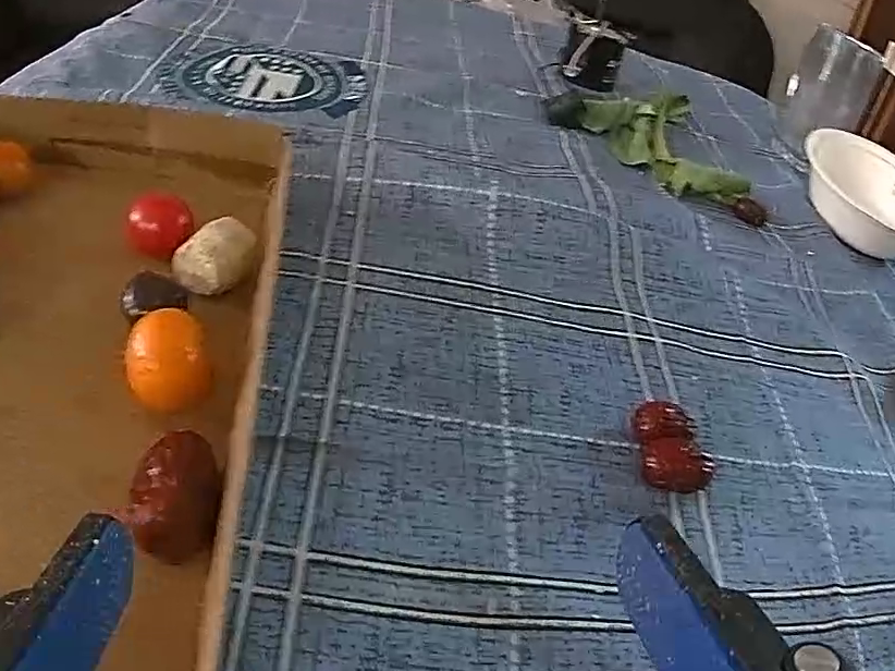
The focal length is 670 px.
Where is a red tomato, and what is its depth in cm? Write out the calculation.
Location: (159, 223)
Opposite edges: (133, 251), (180, 197)
Span in pixels = sqrt((180 - 133)^2 + (251 - 197)^2) = 72 px
Real span ≈ 3.2 cm
Depth = focal length * real span / span in pixels = 670 * 3.2 / 72 = 29.8 cm
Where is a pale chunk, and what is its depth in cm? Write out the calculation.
Location: (217, 256)
Opposite edges: (192, 234), (241, 282)
Span in pixels = sqrt((241 - 192)^2 + (282 - 234)^2) = 69 px
Real span ≈ 2.9 cm
Depth = focal length * real span / span in pixels = 670 * 2.9 / 69 = 28.2 cm
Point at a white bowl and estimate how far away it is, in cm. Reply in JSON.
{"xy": [875, 191], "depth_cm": 48.8}
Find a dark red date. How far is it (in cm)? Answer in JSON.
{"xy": [175, 496], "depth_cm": 18.4}
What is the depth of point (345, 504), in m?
0.223
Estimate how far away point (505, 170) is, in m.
0.418
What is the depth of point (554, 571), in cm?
21.5
